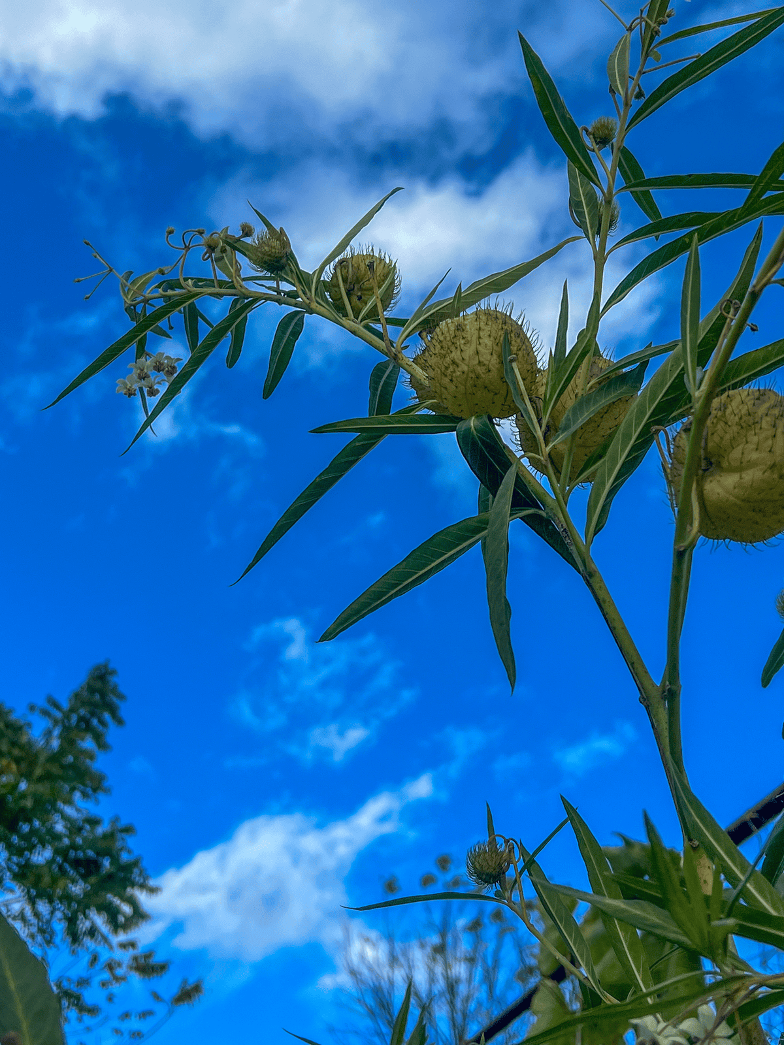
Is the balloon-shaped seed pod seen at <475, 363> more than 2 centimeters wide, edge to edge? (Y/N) Y.
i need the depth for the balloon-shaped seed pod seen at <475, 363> 49.6 centimeters.
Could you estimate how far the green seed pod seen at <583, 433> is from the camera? 50.9 centimeters.
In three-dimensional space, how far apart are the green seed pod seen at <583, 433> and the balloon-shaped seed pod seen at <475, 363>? 6.1 centimeters.
